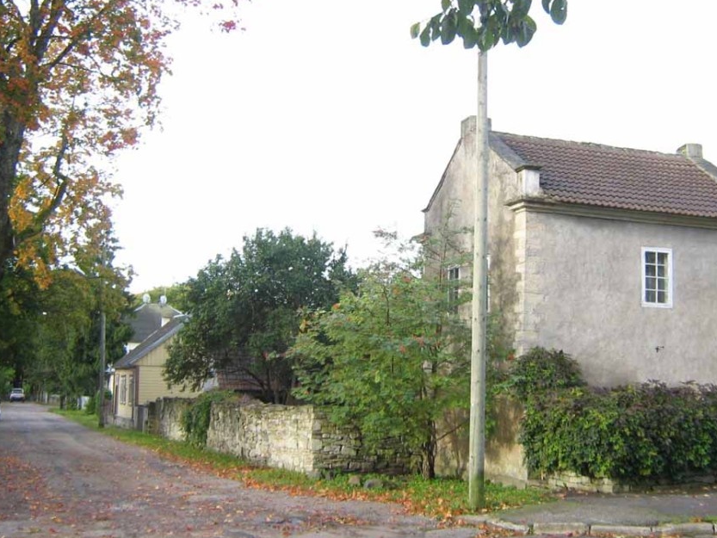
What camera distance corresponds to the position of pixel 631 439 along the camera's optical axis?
14.6 m

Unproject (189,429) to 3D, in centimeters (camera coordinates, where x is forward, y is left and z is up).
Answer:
(2974, 590, -560)

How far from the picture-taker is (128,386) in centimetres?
5021

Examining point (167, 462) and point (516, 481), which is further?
point (167, 462)

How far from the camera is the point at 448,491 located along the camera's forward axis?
51.3 feet

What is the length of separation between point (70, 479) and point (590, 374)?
37.8 feet

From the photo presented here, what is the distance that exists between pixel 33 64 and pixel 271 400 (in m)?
19.6

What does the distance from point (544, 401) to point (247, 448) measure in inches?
403

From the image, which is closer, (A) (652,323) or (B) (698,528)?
(B) (698,528)

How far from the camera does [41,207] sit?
19808 millimetres

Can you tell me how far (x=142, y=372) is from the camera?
47.7 metres

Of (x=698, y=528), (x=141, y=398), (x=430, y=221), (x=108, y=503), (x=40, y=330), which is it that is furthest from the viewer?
(x=141, y=398)

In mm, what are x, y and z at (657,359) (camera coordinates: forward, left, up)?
(18603, -6588, -1993)

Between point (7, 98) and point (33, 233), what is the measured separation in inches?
175

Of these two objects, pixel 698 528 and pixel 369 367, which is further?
pixel 369 367

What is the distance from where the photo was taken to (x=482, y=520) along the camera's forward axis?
12.2 metres

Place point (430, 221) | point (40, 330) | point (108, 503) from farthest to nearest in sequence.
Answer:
point (40, 330) > point (430, 221) > point (108, 503)

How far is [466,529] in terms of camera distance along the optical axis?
1168cm

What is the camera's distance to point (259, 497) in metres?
15.7

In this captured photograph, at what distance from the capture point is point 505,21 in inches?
254

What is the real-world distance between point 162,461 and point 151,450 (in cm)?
454

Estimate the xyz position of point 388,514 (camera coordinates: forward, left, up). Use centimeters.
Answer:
(1342, -48, -388)

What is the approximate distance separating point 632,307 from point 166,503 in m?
10.6
